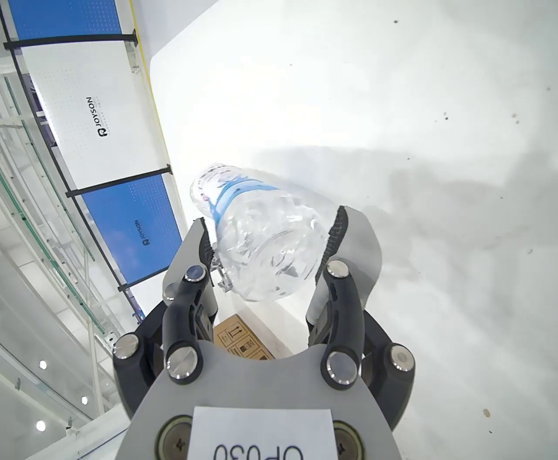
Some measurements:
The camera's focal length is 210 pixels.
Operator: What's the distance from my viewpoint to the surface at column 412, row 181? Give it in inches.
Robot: Approx. 3.6in
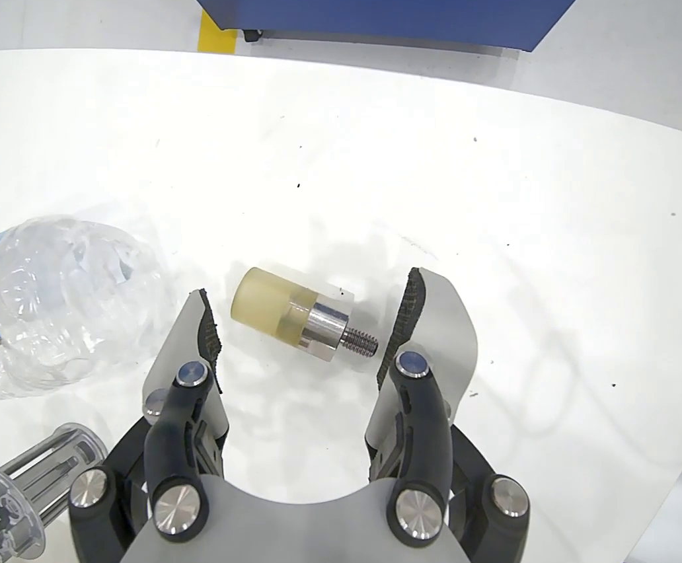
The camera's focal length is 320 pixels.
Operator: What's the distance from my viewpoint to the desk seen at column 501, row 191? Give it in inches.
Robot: Approx. 4.7in
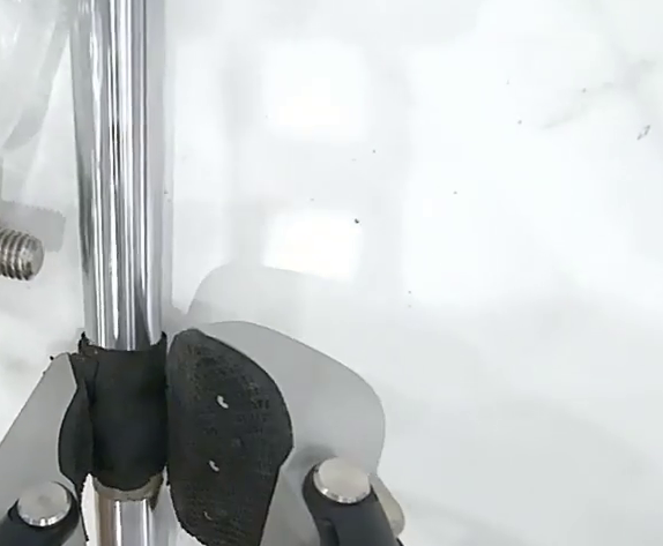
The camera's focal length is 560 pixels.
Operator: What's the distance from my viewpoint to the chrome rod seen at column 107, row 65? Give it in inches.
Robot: Approx. 3.6in
